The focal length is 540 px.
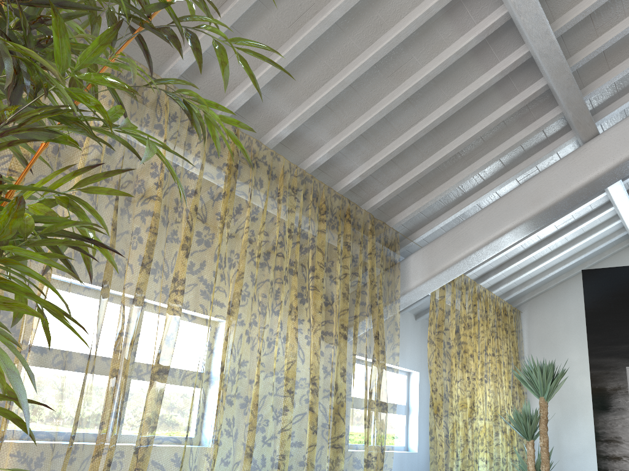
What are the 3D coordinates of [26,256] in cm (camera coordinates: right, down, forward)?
(-41, 3, 78)

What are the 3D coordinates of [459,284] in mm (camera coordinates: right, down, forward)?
(3018, 1032, 11366)

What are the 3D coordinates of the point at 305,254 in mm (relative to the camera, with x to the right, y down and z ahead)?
(-146, 308, 8955)

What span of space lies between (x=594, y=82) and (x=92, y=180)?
4.06 m

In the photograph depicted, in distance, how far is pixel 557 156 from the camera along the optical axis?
16.0 ft

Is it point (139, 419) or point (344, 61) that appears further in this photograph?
point (139, 419)

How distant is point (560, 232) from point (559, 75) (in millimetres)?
2917

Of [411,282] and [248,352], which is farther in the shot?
[248,352]

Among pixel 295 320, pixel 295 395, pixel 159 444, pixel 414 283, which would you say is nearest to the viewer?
pixel 414 283

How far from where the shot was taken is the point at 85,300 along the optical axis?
7.57m

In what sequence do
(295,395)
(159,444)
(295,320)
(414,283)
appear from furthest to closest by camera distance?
(295,320) → (295,395) → (159,444) → (414,283)

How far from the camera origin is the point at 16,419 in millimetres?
1123

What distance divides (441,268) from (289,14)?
2625 millimetres

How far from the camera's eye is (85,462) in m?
6.96

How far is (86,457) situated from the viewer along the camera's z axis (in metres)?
7.00

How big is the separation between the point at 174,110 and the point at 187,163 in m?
0.84

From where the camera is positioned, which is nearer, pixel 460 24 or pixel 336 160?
pixel 460 24

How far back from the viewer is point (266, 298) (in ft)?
26.8

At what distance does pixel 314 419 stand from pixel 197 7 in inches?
385

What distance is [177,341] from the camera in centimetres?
784

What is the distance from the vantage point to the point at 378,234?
951 centimetres

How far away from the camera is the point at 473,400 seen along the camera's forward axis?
1633 cm

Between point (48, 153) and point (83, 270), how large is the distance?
187 cm
